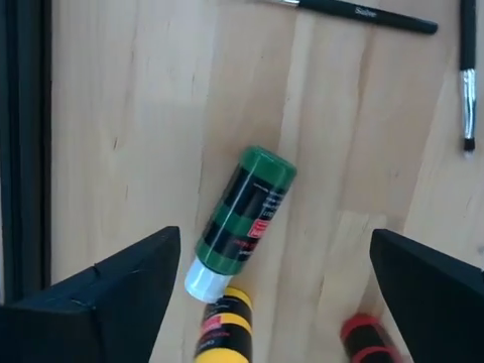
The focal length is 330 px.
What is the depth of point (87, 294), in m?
0.062
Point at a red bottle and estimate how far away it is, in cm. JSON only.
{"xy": [361, 338], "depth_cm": 21.9}
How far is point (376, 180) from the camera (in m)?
0.214
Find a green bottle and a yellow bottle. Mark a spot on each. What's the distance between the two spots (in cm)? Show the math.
Green bottle: at (243, 218), depth ~ 18.7 cm
Yellow bottle: at (225, 331), depth ~ 18.5 cm
Difference in the image plane ~ 6.5 cm
Depth difference = 18.7 - 18.5 = 0.2 cm
Total distance = sqrt(difference in the image plane**2 + depth difference**2) = sqrt(6.5**2 + 0.2**2) = 6.5 cm
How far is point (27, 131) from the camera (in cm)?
19.7
